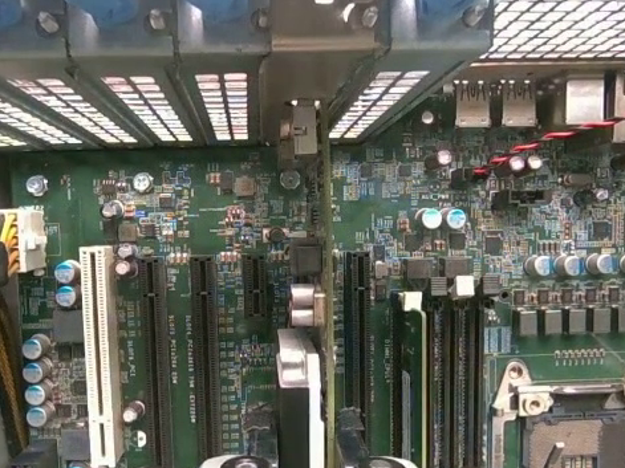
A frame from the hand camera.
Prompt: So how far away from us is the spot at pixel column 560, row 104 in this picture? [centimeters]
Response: Approx. 20.0 centimeters.

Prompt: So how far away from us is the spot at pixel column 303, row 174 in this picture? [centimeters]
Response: Approx. 21.3 centimeters.

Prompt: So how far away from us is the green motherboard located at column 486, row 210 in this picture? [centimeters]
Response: Approx. 22.2 centimeters.

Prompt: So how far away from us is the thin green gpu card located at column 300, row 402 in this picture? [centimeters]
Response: Approx. 13.9 centimeters.

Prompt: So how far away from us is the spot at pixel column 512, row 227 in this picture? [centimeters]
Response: Approx. 22.3 centimeters.

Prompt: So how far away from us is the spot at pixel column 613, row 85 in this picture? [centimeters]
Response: Approx. 19.8 centimeters.

